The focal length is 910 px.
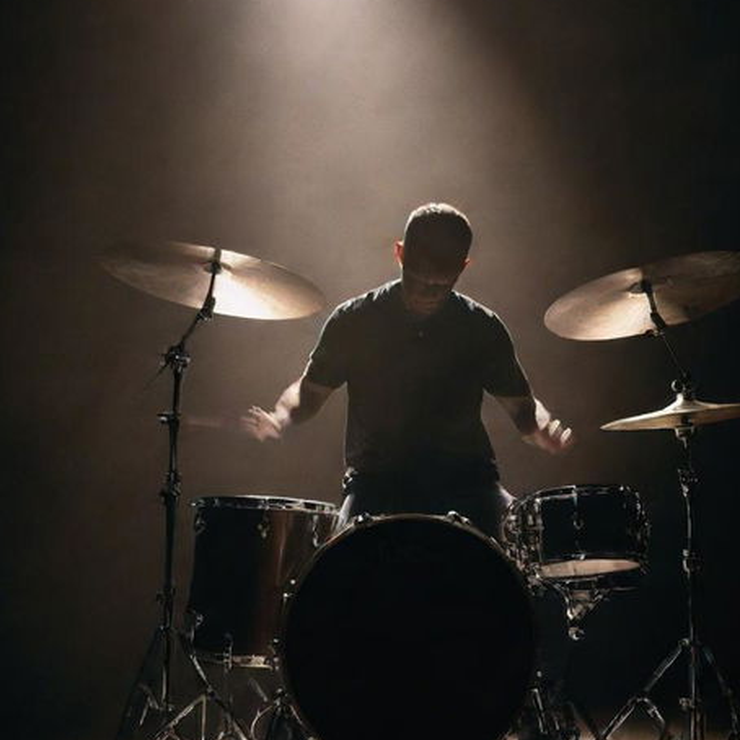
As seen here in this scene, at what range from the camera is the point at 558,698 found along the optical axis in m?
3.13

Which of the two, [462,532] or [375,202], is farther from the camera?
[375,202]

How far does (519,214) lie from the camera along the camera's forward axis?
4.90m

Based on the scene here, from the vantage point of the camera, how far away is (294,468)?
4.77 metres

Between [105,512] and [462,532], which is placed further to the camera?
[105,512]

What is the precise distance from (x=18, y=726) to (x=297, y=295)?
2562mm

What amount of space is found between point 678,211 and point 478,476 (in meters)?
2.20

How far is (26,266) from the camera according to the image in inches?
191

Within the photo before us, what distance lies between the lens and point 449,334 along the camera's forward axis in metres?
3.64

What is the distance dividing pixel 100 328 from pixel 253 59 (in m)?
1.70

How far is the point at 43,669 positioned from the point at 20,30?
330 cm

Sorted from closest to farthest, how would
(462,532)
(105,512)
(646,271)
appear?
1. (462,532)
2. (646,271)
3. (105,512)

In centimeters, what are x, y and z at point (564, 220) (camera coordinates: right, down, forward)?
(104, -80, 486)

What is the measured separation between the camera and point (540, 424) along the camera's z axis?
11.8 feet

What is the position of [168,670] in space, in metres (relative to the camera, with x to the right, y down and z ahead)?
(-0.70, 1.04, 3.15)

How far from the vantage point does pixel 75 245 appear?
192 inches

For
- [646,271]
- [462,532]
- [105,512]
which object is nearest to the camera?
[462,532]

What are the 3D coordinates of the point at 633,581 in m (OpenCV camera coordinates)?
(0.90, 0.72, 3.01)

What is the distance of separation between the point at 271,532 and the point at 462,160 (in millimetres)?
2681

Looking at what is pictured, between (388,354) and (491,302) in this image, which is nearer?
(388,354)

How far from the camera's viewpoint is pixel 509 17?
16.8 feet

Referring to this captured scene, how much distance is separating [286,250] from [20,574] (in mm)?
2136

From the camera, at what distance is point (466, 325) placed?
3.67 meters
